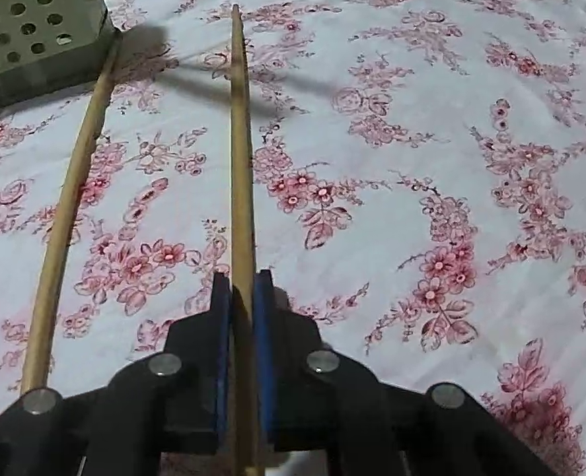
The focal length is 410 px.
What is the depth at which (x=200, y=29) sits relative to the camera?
0.231 meters

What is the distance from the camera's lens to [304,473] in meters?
0.107

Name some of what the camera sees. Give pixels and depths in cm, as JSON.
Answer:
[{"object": "cloth", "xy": [11, 239], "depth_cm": 15.1}]

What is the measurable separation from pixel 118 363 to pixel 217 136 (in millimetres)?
108

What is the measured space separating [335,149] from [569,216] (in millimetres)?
109

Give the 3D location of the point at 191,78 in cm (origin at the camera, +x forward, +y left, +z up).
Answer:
(20.4, 5.4, 8.7)

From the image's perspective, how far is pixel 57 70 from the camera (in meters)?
0.200

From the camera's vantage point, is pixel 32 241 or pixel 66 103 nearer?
pixel 32 241

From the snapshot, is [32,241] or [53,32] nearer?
[32,241]

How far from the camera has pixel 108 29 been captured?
0.212 m

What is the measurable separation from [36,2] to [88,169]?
103 millimetres

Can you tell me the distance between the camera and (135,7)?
258 millimetres

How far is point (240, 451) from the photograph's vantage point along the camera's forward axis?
110 millimetres

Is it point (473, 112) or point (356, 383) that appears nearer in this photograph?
point (356, 383)

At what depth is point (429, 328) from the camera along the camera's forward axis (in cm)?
12.8

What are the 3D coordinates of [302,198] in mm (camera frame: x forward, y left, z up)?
(158, -4, 15)

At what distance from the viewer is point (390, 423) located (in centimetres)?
7.0

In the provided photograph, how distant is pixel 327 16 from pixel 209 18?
0.079 metres
